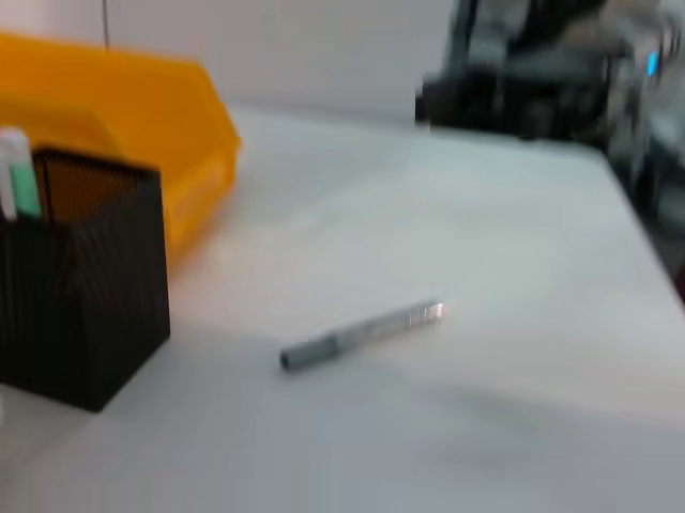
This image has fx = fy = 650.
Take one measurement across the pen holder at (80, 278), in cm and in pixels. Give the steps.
Actual size ~ 13.1 cm
Edges: (85, 156), (85, 409)
Size in pixels = 409 - 156 = 253 px
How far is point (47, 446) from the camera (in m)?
0.312
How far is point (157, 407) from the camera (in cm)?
34.1
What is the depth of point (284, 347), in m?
0.396
